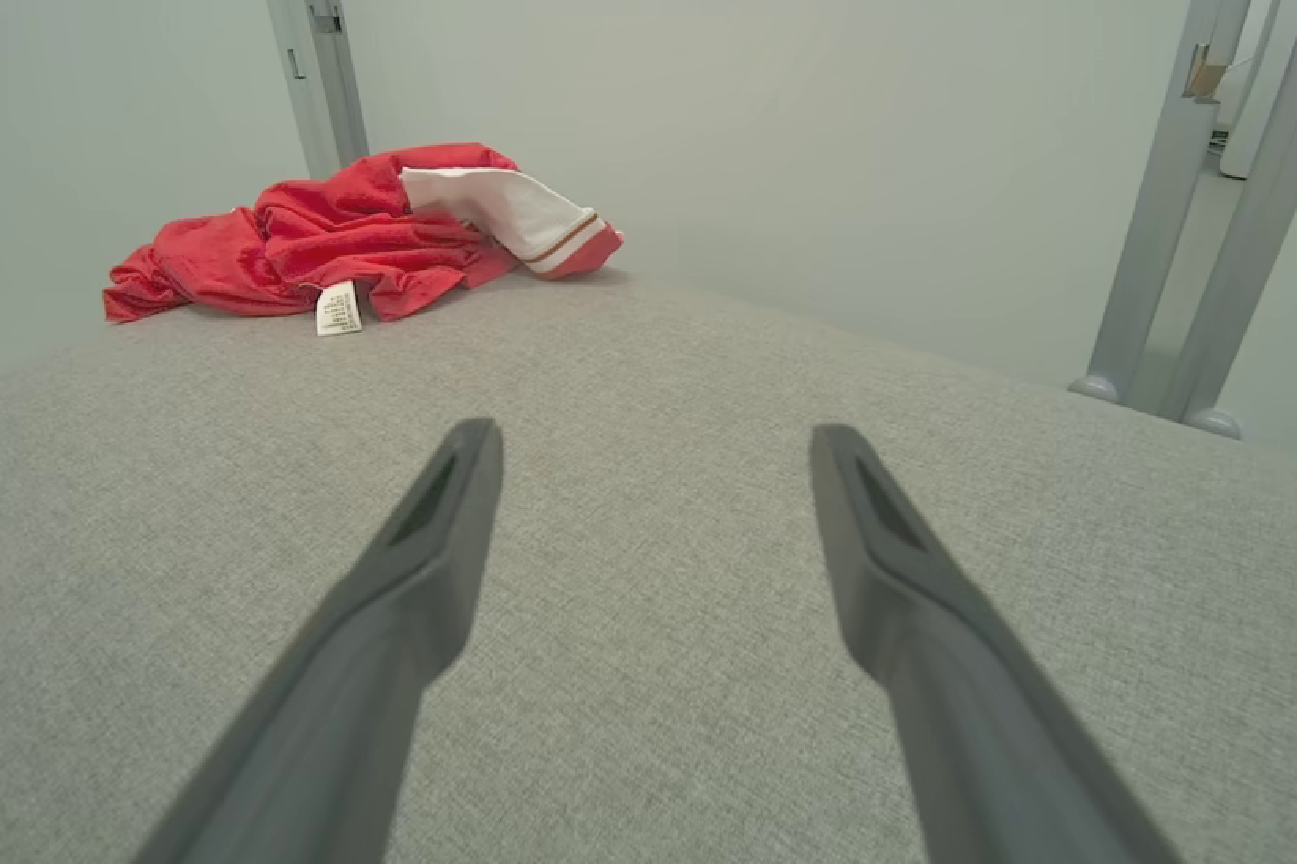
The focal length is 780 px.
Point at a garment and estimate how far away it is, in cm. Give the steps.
Pixel: (427, 218)
Opposite edges: (104, 307), (556, 194)
Apparent size = √((556 − 104)² + (307 − 194)²) = 466 px
Real size ≈ 32.2 cm
Depth = focal length × real size / apparent size = 780 × 32.2 / 466 = 53.9 cm
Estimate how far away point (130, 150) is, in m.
0.854
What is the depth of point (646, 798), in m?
0.208
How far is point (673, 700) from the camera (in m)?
0.232
